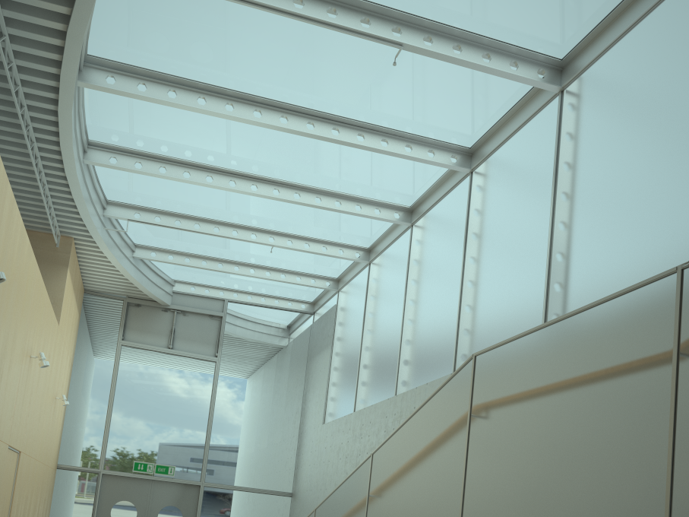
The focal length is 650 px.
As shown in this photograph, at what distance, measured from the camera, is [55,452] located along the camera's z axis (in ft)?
37.0

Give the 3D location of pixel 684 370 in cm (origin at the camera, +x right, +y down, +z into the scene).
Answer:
(126, 40, 240)

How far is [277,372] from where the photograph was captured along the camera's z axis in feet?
45.5

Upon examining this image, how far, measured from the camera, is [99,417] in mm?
12350

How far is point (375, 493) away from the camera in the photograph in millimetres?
4831

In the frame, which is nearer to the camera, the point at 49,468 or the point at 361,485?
the point at 361,485

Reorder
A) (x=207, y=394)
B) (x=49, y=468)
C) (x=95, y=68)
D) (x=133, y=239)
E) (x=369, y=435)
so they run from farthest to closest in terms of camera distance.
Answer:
(x=207, y=394)
(x=133, y=239)
(x=49, y=468)
(x=369, y=435)
(x=95, y=68)

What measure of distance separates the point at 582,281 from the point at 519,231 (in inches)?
53.5

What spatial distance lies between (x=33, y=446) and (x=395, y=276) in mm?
5797

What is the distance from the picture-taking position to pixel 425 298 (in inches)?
351

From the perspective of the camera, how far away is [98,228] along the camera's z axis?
10086 mm

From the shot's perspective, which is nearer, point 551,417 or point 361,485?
point 551,417

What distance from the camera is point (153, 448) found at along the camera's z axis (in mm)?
12454

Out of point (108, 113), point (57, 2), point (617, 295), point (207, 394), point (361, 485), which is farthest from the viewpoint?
point (207, 394)

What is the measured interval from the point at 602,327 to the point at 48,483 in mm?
10579

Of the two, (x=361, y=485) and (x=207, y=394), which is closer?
(x=361, y=485)

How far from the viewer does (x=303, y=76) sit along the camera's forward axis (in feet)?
24.3

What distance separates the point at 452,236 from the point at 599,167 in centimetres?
272

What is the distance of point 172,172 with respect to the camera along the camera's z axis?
9089 mm

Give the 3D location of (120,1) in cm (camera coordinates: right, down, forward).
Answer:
(-197, -214, 655)

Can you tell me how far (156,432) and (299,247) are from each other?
16.0 ft

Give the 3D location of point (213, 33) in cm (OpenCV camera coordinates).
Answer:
(-122, -199, 687)

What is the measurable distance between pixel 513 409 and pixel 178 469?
10.6 metres
